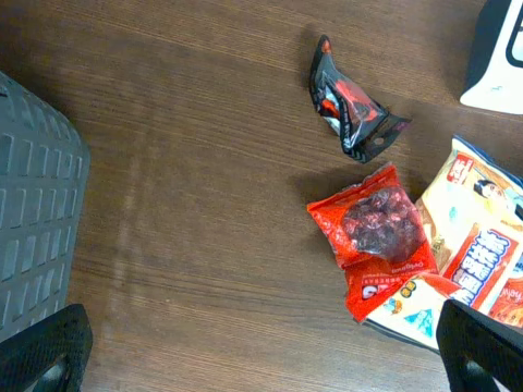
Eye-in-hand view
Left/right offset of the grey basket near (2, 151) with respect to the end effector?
left by 16.4 centimeters
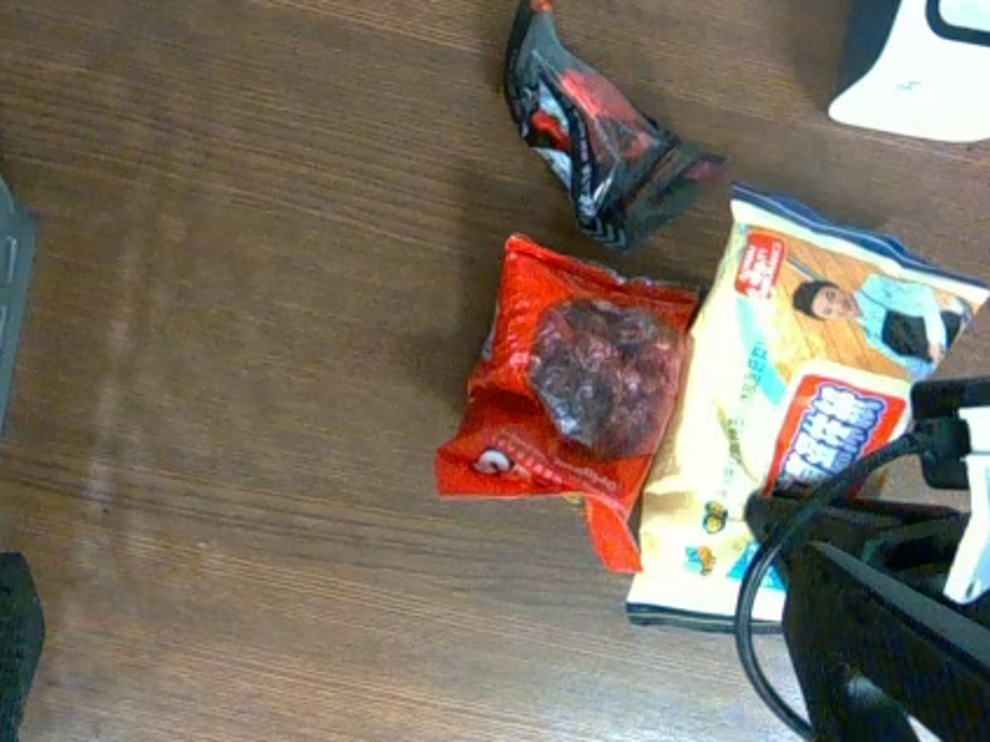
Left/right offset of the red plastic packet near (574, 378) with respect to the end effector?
right by 7.3 centimeters
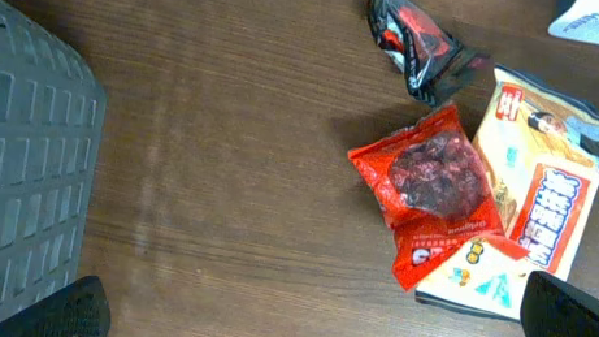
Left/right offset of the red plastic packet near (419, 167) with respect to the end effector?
right by 8.5 centimeters
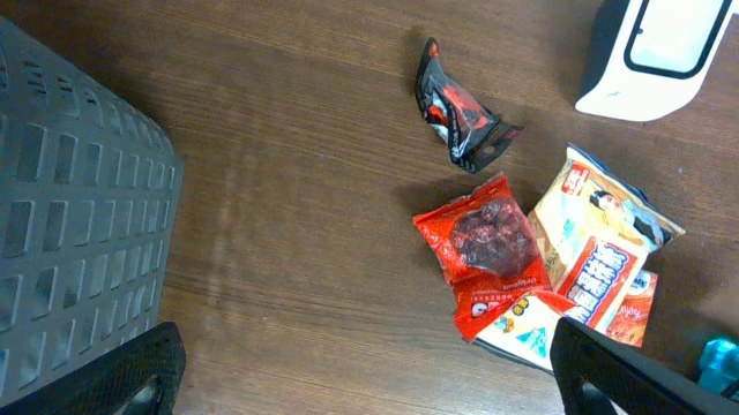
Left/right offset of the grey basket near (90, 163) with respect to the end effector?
left by 16.4 centimeters
